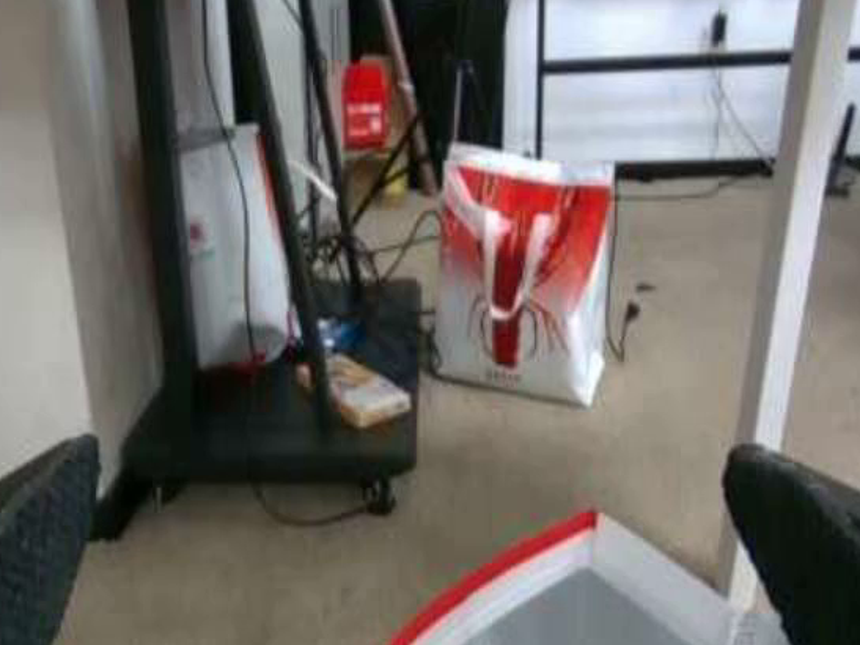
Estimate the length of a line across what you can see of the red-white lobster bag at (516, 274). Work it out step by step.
Actual size ~ 27.5 cm
Opposite edges: (440, 270), (607, 280)
Size in pixels = sqrt((607 - 440)**2 + (280 - 270)**2) = 167 px
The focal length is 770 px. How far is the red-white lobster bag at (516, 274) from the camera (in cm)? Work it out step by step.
Depth = focal length * actual size / size in pixels = 770 * 27.5 / 167 = 126.8 cm
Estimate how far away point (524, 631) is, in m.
0.409
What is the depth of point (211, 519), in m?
1.041
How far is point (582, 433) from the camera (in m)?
1.219
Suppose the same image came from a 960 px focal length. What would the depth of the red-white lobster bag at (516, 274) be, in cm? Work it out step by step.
Depth = focal length * actual size / size in pixels = 960 * 27.5 / 167 = 158.1 cm
